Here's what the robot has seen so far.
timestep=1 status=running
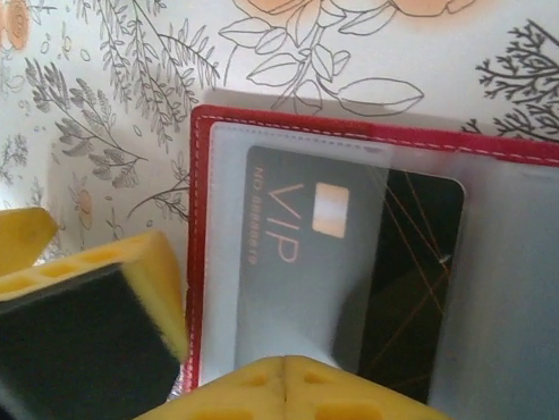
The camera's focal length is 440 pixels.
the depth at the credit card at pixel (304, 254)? around 11.0cm
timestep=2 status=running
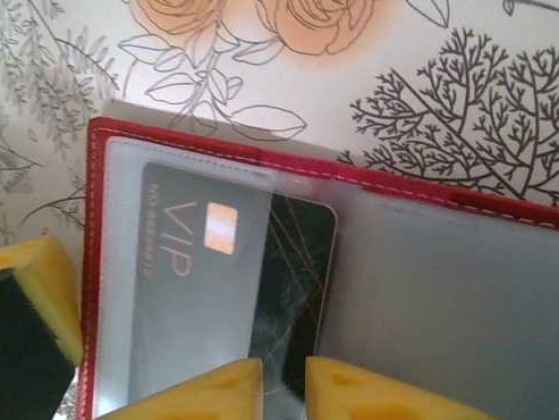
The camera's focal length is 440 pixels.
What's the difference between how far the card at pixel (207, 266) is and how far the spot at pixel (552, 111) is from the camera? around 3.8cm
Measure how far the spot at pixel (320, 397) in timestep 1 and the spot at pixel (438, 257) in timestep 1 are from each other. around 3.7cm
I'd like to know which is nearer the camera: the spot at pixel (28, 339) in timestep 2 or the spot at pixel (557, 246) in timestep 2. the spot at pixel (557, 246) in timestep 2
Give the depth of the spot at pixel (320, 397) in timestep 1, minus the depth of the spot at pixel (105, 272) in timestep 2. -6.2cm
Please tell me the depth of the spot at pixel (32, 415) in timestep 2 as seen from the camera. around 11.2cm
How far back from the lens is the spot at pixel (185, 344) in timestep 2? around 12.1cm
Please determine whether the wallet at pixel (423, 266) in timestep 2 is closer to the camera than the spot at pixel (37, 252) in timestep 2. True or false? true
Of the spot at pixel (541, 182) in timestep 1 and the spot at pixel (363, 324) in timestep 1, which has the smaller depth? the spot at pixel (541, 182) in timestep 1
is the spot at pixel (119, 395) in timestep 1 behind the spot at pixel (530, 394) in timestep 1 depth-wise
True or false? true
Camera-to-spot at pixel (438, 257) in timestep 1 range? around 8.9cm
